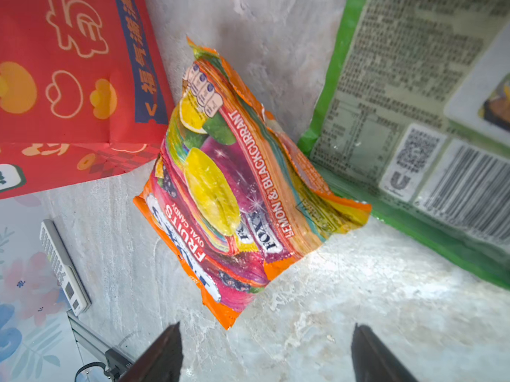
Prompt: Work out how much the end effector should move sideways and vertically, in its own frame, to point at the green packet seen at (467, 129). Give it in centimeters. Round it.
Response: Move the gripper 8 cm to the right and 7 cm up.

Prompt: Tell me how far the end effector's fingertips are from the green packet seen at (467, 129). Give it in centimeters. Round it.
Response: It's 11 cm.

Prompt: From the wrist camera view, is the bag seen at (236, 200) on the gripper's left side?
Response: Yes

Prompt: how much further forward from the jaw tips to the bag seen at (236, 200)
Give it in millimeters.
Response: 61 mm ahead.

